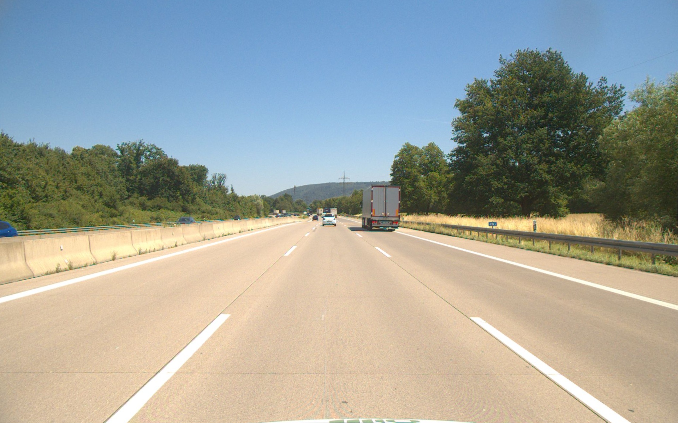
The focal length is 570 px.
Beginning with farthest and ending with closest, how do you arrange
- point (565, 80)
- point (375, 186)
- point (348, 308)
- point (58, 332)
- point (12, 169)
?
point (565, 80), point (12, 169), point (375, 186), point (348, 308), point (58, 332)

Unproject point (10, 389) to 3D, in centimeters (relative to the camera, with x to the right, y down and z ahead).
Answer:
(-286, 148, 488)

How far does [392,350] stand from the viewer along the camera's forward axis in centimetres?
635

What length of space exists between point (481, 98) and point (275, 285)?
60400 mm

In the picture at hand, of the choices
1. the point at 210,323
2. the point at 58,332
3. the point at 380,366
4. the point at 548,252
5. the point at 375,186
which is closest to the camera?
the point at 380,366

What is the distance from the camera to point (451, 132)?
67800mm

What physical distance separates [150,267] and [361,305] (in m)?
8.26

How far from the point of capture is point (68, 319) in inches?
314

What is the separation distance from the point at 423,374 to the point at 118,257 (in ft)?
48.8

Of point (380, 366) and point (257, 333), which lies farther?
point (257, 333)

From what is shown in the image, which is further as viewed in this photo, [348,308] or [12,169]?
[12,169]

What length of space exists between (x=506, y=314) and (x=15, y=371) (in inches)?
256

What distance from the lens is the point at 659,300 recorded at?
10287 mm

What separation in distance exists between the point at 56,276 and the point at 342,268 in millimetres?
7102

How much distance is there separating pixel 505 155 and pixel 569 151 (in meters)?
8.04

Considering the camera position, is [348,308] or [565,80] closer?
[348,308]

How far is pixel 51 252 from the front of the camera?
46.3 feet

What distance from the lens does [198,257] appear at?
63.3ft

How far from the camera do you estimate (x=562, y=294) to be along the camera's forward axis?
11.0 meters

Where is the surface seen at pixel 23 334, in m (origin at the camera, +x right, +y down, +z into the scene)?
(-4.00, 1.51, 7.12)

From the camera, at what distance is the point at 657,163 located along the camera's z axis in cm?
2918

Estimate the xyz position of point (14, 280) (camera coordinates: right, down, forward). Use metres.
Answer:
(-6.98, 1.47, 12.05)

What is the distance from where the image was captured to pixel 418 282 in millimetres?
12820
